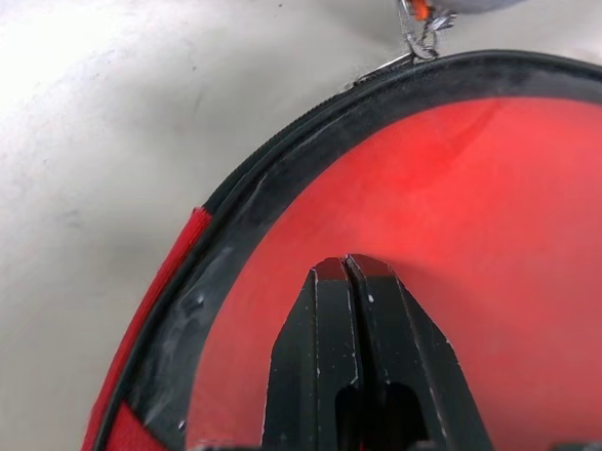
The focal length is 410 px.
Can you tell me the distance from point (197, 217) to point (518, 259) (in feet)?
0.27

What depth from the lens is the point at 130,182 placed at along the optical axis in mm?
121

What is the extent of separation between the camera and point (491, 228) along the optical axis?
109mm

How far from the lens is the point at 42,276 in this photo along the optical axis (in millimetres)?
110

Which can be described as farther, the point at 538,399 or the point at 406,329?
the point at 538,399

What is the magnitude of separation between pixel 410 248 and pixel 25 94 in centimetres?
13.4

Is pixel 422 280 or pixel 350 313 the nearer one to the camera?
pixel 350 313

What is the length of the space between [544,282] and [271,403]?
0.266 feet

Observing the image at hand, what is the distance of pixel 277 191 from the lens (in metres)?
0.10

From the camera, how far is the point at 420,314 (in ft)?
0.24

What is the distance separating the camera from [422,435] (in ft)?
0.18

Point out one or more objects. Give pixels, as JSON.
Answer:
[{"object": "small metal chain", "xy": [413, 33]}]

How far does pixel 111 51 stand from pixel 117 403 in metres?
0.12

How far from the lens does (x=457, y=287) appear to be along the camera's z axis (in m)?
0.10

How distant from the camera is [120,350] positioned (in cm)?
8.8

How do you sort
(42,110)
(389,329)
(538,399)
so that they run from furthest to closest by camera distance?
(42,110)
(538,399)
(389,329)

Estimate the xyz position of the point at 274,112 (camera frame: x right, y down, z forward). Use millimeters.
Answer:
(-9, -37, 131)

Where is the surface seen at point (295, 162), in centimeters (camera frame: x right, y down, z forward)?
(-0.1, -1.7, 10.7)
